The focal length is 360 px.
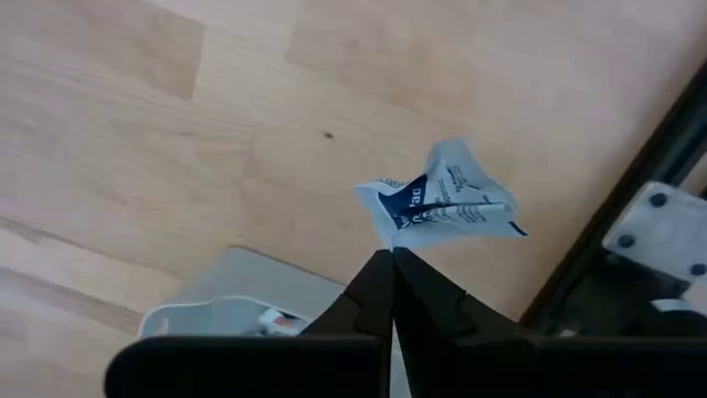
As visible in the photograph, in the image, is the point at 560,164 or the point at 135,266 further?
the point at 135,266

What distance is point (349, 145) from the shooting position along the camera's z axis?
0.778 feet

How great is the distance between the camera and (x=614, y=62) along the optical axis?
0.693 ft

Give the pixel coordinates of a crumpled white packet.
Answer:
(443, 205)

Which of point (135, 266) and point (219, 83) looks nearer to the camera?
point (219, 83)

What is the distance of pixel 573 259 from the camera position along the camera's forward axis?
25.2 cm

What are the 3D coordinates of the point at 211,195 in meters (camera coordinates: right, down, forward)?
(-0.103, -0.004, 0.255)

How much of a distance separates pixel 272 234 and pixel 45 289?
0.203 meters

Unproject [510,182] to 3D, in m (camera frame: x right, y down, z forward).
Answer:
(0.105, -0.012, 0.241)

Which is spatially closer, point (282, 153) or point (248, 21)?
point (248, 21)

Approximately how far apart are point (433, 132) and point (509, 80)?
55mm

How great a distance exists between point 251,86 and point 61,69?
0.124 meters

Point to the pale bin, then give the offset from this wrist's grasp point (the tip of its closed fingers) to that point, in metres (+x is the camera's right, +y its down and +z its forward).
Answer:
(236, 293), offset (-0.085, 0.039, 0.114)

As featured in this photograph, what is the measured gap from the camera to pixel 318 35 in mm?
214

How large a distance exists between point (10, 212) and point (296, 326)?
0.767 ft

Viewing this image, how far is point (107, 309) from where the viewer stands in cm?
29.7

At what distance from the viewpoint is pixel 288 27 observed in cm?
21.3

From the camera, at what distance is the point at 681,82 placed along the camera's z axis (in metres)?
0.214

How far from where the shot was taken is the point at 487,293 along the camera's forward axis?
0.274 metres
